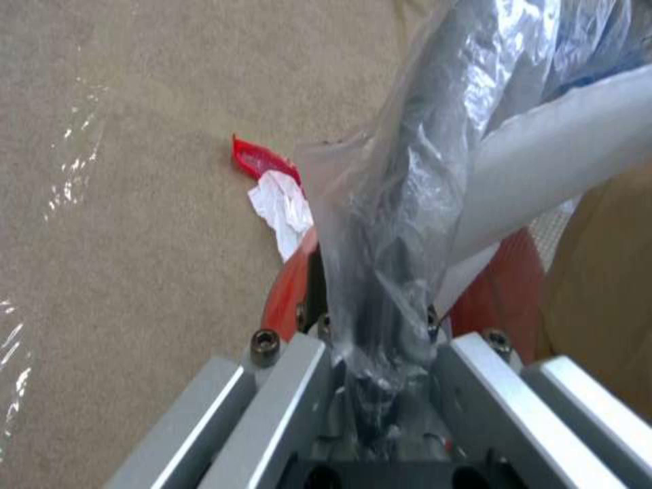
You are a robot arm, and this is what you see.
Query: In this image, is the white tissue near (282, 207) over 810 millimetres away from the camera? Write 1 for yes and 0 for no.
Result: 0
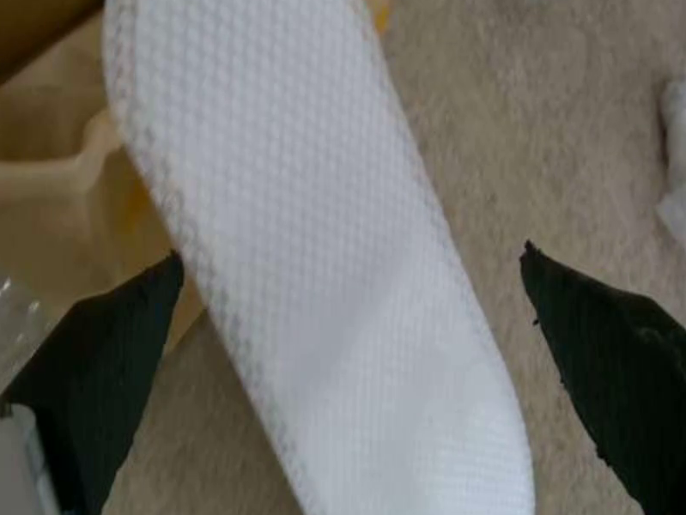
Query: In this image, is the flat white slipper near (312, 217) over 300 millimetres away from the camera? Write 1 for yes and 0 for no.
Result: 0
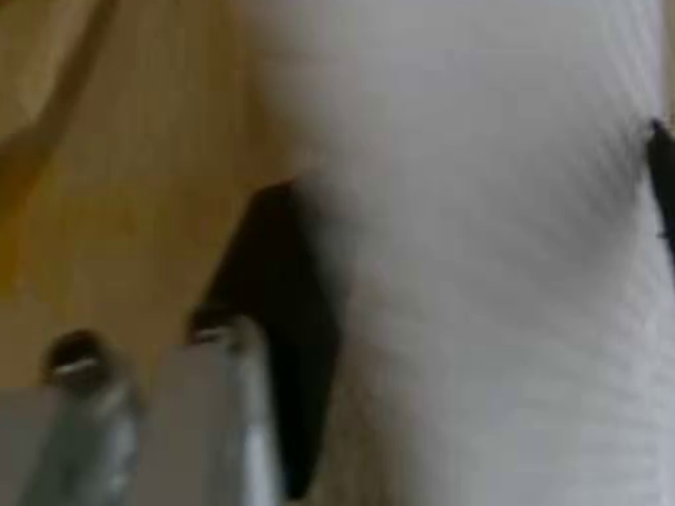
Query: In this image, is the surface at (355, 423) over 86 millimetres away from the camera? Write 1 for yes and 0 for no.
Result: 1
